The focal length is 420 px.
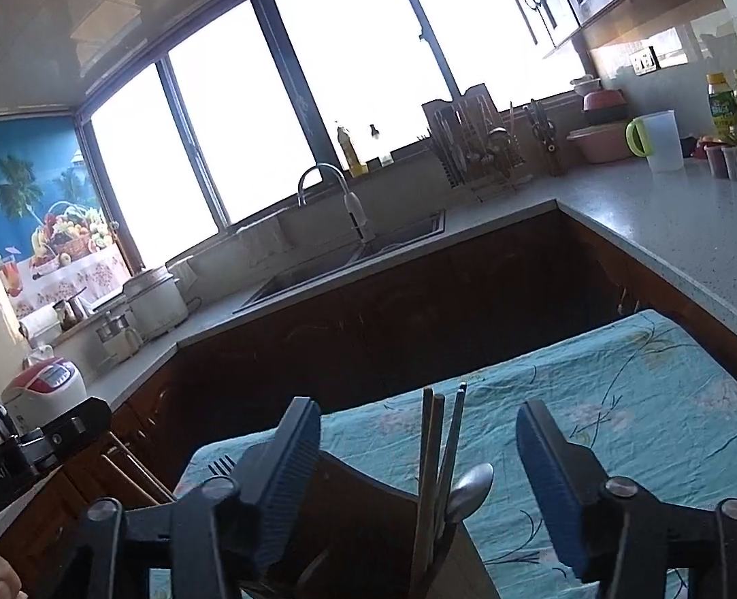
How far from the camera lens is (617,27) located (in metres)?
0.996

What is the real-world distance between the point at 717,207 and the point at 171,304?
2028mm

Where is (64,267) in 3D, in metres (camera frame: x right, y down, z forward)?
(-1.581, -0.160, 1.743)

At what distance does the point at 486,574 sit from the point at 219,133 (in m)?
2.208

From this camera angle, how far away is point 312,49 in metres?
1.743

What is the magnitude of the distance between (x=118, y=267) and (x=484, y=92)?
2.124 m

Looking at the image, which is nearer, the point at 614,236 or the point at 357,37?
the point at 614,236

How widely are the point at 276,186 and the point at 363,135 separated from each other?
0.539 m

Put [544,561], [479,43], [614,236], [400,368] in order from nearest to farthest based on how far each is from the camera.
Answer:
[544,561], [614,236], [400,368], [479,43]

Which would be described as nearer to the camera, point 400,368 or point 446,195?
point 400,368

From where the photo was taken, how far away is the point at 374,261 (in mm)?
1290

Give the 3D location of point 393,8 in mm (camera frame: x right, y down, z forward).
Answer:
(80, -1352, 1612)

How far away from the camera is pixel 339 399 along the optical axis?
1.466m

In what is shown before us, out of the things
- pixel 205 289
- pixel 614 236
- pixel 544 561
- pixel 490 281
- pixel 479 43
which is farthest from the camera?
pixel 205 289

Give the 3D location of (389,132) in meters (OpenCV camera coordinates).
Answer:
(0.084, -0.756, 1.797)

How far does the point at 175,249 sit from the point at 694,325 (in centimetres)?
236.9

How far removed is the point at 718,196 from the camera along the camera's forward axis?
59.4 centimetres

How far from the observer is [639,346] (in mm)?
435

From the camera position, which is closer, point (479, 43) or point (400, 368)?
point (400, 368)

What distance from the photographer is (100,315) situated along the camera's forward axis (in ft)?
5.632

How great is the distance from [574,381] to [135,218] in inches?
97.30

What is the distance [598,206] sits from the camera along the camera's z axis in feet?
2.813

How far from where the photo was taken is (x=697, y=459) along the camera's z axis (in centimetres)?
25.9
